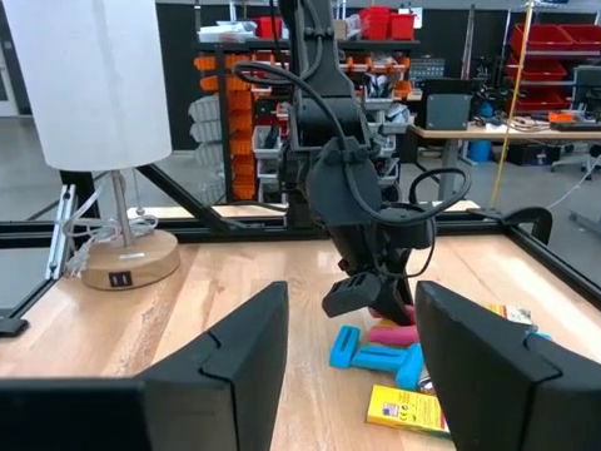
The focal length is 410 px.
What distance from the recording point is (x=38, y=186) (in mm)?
3419

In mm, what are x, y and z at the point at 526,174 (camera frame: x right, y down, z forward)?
(2243, -501, 3934)

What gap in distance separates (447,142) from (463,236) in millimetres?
1895

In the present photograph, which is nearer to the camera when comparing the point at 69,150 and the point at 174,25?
the point at 69,150

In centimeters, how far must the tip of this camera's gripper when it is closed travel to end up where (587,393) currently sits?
6.5

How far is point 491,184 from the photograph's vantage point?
3.539 m

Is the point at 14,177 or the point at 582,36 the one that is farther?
the point at 582,36

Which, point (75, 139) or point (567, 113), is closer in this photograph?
point (75, 139)

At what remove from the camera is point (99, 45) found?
44.0 cm

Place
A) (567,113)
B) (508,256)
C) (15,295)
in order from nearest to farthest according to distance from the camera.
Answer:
(508,256) < (15,295) < (567,113)

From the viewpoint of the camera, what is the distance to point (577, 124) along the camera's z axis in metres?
2.283

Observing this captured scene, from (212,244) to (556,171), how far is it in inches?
174.50

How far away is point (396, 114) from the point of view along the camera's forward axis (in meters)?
2.188

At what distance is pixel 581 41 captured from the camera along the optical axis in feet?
14.101

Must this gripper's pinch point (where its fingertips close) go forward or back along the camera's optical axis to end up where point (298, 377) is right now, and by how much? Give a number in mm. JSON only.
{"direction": "forward", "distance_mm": 291}

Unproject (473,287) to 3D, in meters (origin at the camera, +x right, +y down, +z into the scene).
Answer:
(0.239, 0.086, 0.549)

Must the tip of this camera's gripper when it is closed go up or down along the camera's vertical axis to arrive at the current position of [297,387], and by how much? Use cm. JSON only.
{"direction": "down", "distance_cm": 13.7}

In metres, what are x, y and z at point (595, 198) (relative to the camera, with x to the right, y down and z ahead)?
(2.499, -0.227, 3.329)

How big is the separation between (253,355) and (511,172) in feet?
14.906

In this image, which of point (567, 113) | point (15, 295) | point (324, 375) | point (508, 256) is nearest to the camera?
point (324, 375)

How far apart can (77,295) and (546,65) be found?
5.298m

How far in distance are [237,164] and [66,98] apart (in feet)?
7.300

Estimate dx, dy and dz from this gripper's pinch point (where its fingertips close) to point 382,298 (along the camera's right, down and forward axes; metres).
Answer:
(0.074, 0.059, 0.321)

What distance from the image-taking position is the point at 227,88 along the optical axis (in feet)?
8.198

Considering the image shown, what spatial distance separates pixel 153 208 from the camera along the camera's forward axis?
788 mm

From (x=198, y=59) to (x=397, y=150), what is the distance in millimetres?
1339

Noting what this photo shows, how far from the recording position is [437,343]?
8.9 cm
